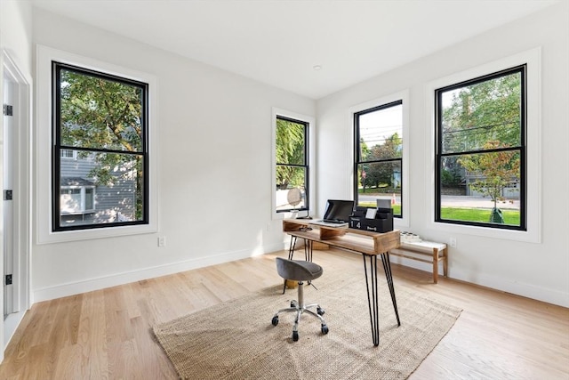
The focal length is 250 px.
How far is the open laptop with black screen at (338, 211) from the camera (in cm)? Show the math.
Endpoints: (325, 211), (353, 210)
Actual size ~ 29.7 cm
Size in the image = sqrt((353 - 325)**2 + (211 - 210)**2) = 28 px
Distance from the camera = focal length * actual size / size in the image = 250 * 29.7 / 28 = 265.2 cm
